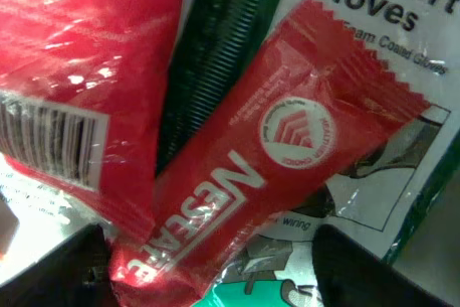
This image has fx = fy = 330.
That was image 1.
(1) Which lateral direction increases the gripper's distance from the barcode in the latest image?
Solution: right
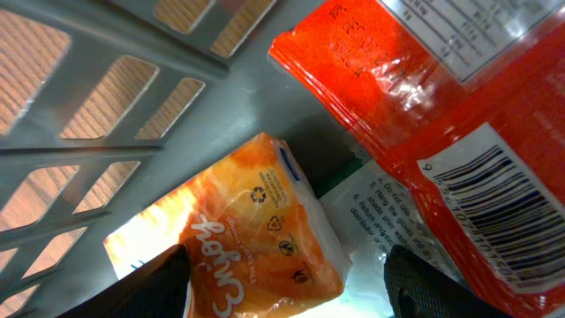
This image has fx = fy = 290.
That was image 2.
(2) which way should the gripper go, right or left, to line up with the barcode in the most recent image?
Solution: right
